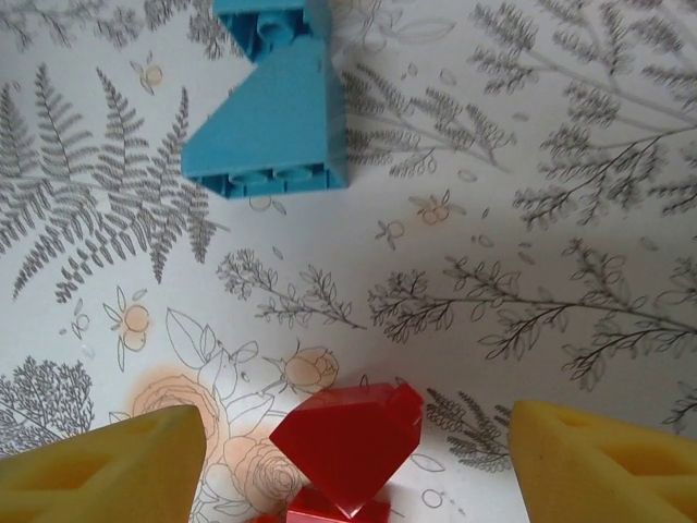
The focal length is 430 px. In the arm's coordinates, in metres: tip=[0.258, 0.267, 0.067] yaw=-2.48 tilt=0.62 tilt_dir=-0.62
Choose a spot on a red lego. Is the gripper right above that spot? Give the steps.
Red lego: pixel (350, 436)
Spot straight below the gripper: (372, 405)
Gap right in the picture ≈ -0.006 m
Gap up in the picture ≈ -0.008 m
Picture right, in the arm's axes = (cos(yaw), sin(yaw)) = (cos(-2.48), sin(-2.48)) = (-0.789, -0.614)
Picture up, in the arm's axes = (-sin(yaw), cos(yaw)) = (0.614, -0.789)
Move = gap right * picture right + gap up * picture up = -0.006 * (-0.789, -0.614) + (-0.008) * (0.614, -0.789) = (0.000, 0.010) m
Target = tip + move = (0.258, 0.267) + (0.000, 0.010) = (0.258, 0.277) m
Distance to move = sqrt(0.000^2 + 0.010^2) = 0.010 m
Lined up (within 0.02 m)? 0.010 < 0.02, so yes
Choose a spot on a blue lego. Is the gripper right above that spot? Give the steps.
Blue lego: pixel (263, 26)
Spot straight below the gripper: (372, 405)
Gap right in the picture ≈ -0.035 m
Gap up in the picture ≈ 0.121 m
Picture right, in the arm's axes = (cos(yaw), sin(yaw)) = (cos(-2.48), sin(-2.48)) = (-0.789, -0.614)
Picture up, in the arm's axes = (-sin(yaw), cos(yaw)) = (0.614, -0.789)
Move = gap right * picture right + gap up * picture up = -0.035 * (-0.789, -0.614) + 0.121 * (0.614, -0.789) = (0.102, -0.074) m
Target = tip + move = (0.258, 0.267) + (0.102, -0.074) = (0.360, 0.193) m
Distance to move = sqrt(0.102^2 + (-0.074)^2) = 0.126 m
Lined up (within 0.02 m)? 0.126 >= 0.02, so no
